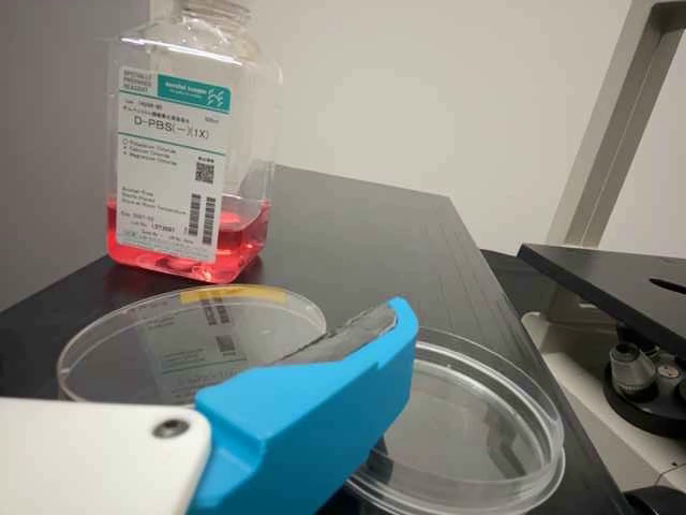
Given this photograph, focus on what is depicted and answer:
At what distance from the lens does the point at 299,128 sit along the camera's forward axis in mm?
1078

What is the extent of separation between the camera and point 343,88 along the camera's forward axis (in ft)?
3.43

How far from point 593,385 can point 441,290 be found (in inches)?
6.07

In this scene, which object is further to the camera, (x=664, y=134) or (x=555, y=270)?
(x=664, y=134)

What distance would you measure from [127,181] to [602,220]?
15.99 inches

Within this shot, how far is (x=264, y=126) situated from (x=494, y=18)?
912 millimetres

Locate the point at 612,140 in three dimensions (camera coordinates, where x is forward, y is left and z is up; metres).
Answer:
(0.409, -0.233, 0.101)

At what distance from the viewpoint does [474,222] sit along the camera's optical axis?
1.14 m

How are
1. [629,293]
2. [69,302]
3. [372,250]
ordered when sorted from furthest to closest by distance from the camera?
[372,250], [629,293], [69,302]

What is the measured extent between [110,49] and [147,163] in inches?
2.11

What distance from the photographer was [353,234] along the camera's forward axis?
0.41 metres

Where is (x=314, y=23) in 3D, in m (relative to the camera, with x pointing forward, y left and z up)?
(1.008, 0.062, 0.500)

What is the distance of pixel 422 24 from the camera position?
1.00m

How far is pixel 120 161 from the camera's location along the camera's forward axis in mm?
238

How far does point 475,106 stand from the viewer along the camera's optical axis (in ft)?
3.43

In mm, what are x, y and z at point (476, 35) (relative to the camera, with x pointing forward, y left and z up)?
(1000, -281, 468)

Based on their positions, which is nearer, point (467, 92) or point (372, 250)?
point (372, 250)

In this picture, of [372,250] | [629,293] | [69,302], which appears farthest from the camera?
[372,250]

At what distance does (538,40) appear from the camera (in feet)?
3.29

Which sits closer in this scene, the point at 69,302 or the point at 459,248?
the point at 69,302

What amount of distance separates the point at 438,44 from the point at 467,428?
1001mm

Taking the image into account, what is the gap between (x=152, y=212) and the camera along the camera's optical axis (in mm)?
246

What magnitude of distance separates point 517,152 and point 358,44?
0.43 metres
